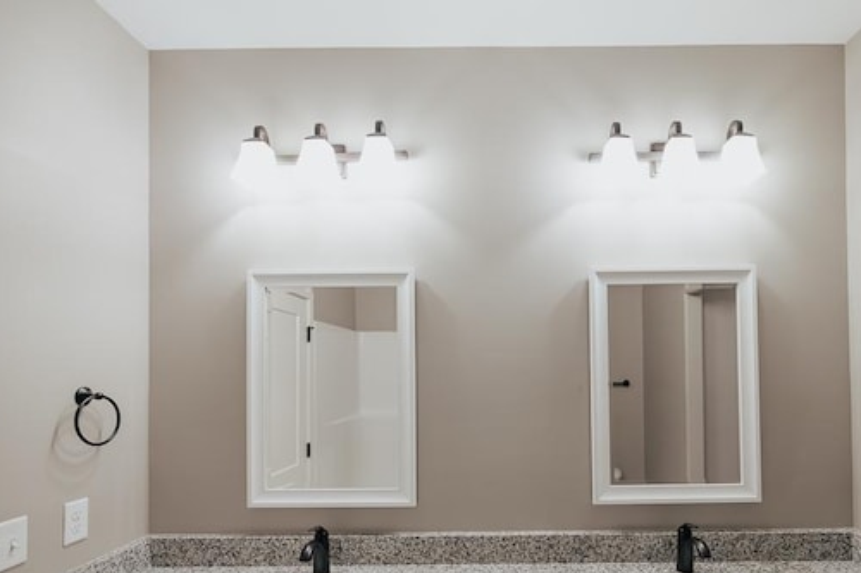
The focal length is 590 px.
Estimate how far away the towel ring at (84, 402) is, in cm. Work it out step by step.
Endpoints: (91, 388), (91, 447)
True size ~ 15.6 cm
Size in the image = 447 - 388 = 59 px
Depth = focal length * true size / size in the image = 590 * 15.6 / 59 = 156.0 cm
